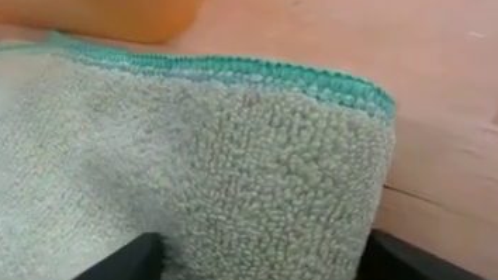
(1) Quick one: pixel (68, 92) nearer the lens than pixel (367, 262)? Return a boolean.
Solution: False
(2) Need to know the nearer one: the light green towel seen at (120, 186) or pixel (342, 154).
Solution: Pixel (342, 154)
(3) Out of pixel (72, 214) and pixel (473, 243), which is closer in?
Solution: Pixel (473, 243)
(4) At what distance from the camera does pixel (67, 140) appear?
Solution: 0.140 m
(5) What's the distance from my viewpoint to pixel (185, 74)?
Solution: 0.118 m
